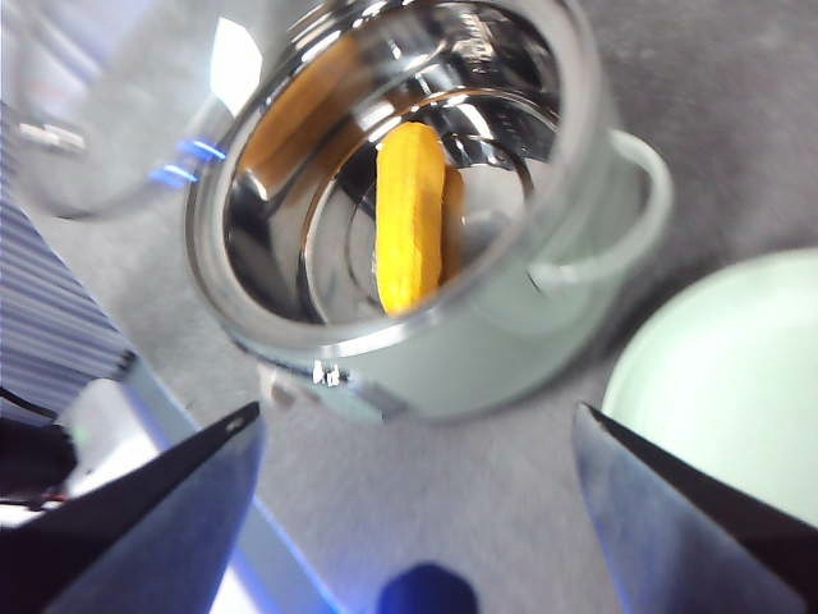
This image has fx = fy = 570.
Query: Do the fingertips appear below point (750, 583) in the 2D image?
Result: no
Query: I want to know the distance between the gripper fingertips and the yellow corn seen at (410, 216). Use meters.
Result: 0.208 metres
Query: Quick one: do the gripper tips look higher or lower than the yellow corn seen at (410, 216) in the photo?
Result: lower
